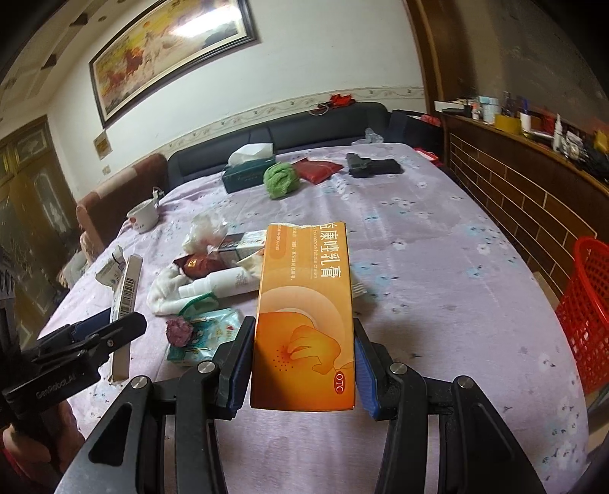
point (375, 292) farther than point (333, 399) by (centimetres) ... 13.6
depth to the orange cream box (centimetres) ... 10.4
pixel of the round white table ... round white table not visible
